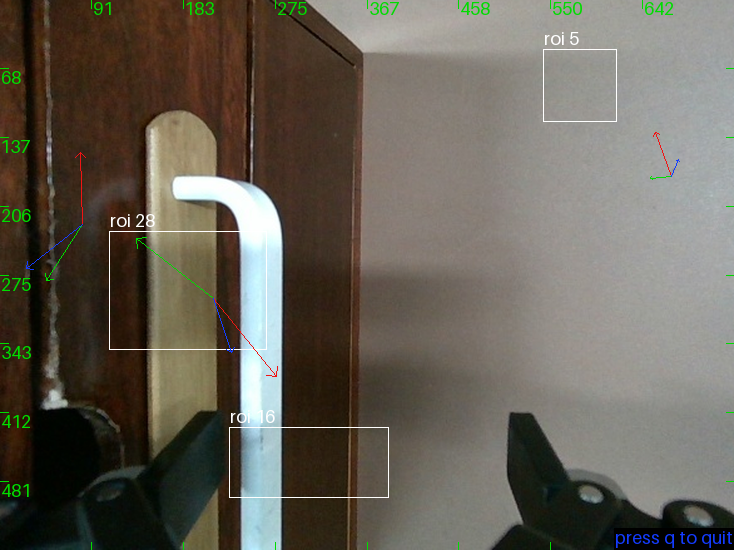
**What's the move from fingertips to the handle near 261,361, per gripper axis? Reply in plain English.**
3.0 cm left, 3.2 cm up and 1.6 cm back to reach the handle near 261,361.

